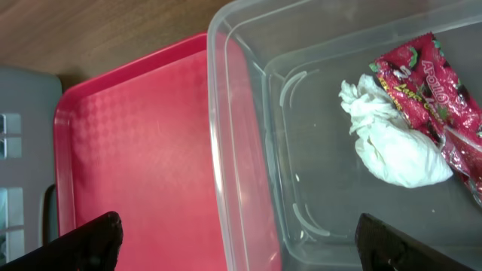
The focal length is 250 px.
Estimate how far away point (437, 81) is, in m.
0.17
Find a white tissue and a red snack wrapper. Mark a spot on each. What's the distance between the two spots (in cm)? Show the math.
White tissue: pixel (399, 153), depth ~ 15.8 cm
Red snack wrapper: pixel (439, 108), depth ~ 17.4 cm
Difference across the image ~ 5.0 cm
Depth difference = 17.4 - 15.8 = 1.6 cm
Total distance = sqrt(difference across the image**2 + depth difference**2) = sqrt(5.0**2 + 1.6**2) = 5.2 cm
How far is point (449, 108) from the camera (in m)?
0.17
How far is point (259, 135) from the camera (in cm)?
22.5
